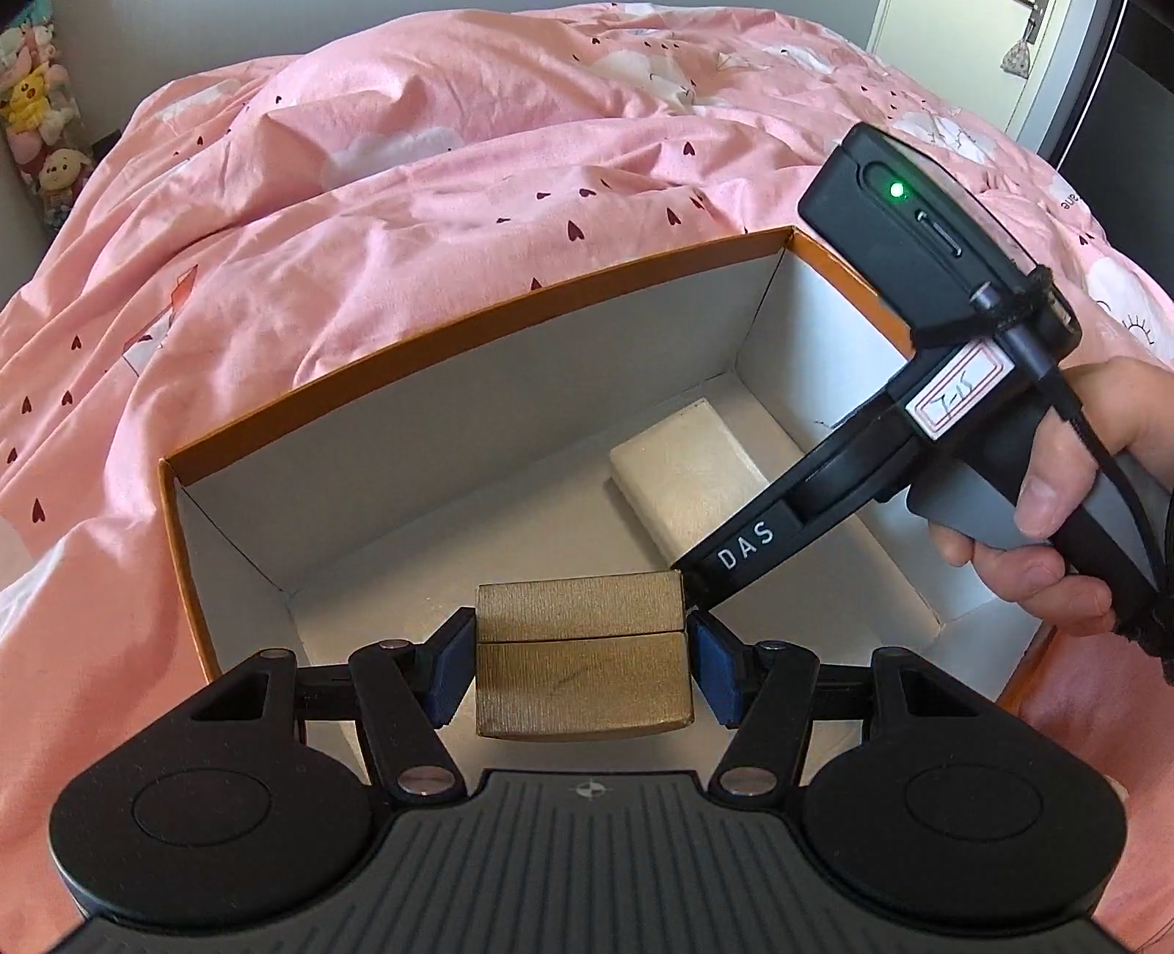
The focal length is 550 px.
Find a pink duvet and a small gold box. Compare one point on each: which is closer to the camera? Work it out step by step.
Pink duvet: at (279, 220), depth: about 35.3 cm
Small gold box: at (585, 657), depth: about 13.3 cm
Depths: 13.3 < 35.3
Closer to the camera: small gold box
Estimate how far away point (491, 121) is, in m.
0.425
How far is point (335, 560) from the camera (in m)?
0.239
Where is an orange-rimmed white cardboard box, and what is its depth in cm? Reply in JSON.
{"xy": [352, 511], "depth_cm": 21.8}
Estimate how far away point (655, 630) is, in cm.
13.4
